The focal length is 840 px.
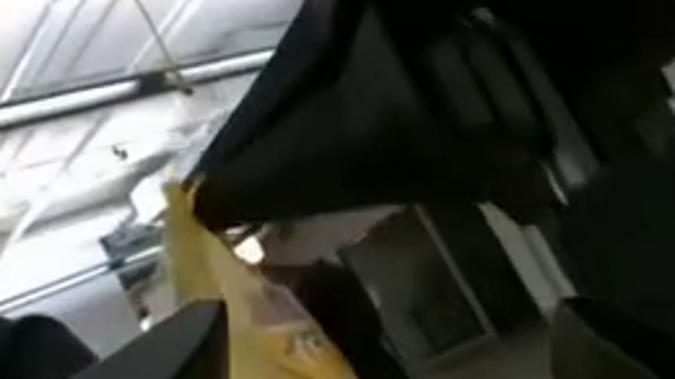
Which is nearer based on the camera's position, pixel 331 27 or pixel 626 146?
pixel 626 146

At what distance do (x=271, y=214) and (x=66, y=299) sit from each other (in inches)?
199.34

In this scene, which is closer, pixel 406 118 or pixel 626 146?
pixel 626 146

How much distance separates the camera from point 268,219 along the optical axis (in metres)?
0.188

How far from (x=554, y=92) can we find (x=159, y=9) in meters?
4.060

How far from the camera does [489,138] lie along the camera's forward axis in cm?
14.9

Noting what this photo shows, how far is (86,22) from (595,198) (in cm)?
392.7

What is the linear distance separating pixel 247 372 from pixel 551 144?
71mm

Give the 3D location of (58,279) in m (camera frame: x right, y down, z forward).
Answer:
(-1.677, 0.537, 4.965)

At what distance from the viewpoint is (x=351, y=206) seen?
7.20 inches

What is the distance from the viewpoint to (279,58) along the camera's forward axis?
184 millimetres

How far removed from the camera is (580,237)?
11.7 cm

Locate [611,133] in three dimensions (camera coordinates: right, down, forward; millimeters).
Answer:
(45, -9, 140)

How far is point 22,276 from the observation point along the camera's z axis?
4905mm

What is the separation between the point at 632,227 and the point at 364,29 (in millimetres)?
70

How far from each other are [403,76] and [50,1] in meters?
3.727

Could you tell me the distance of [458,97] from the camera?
0.501 ft

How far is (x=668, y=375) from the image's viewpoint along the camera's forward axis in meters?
0.081

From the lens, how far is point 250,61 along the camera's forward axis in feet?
14.352

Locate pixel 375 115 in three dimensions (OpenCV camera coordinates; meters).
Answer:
(0.007, -0.014, 0.160)
